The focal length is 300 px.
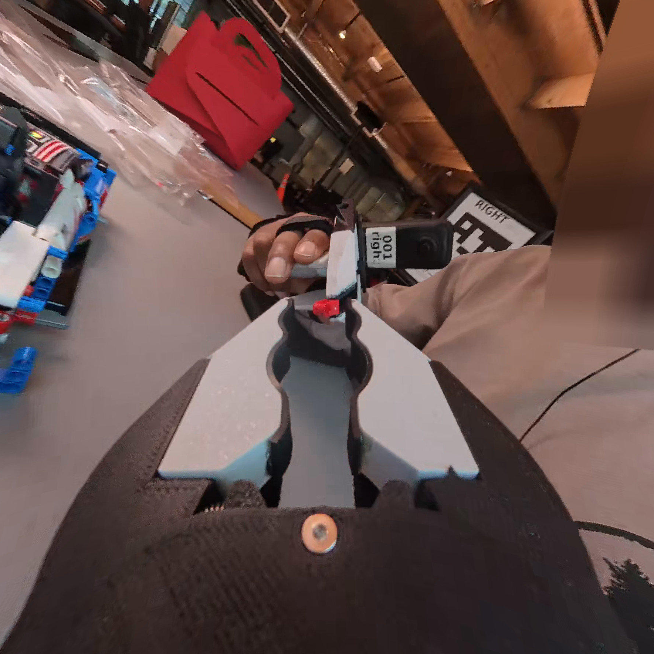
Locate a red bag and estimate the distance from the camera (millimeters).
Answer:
(220, 94), 806 millimeters

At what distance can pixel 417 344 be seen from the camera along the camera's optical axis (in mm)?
449

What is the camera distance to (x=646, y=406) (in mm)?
218

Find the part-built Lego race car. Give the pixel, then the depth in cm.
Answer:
(43,243), 15.3 cm

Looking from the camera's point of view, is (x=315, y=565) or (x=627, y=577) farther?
(x=627, y=577)

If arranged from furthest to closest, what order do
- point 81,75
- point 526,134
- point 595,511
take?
point 526,134 > point 81,75 > point 595,511

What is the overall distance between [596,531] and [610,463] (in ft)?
0.155

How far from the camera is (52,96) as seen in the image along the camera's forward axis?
362mm

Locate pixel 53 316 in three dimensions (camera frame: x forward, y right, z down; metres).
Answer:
(0.181, -0.169, -0.006)

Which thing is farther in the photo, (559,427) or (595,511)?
(559,427)

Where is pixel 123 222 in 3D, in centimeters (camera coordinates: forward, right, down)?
(31.9, -22.0, -11.2)

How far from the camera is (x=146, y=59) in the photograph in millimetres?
2173

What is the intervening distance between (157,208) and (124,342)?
284 mm

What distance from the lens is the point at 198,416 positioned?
7.4 centimetres

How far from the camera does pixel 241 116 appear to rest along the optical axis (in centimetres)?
84.7

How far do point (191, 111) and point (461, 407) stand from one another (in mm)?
1038

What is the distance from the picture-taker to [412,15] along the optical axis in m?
3.220

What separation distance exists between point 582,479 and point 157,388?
11.86 inches

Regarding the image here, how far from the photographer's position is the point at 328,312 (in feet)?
0.525
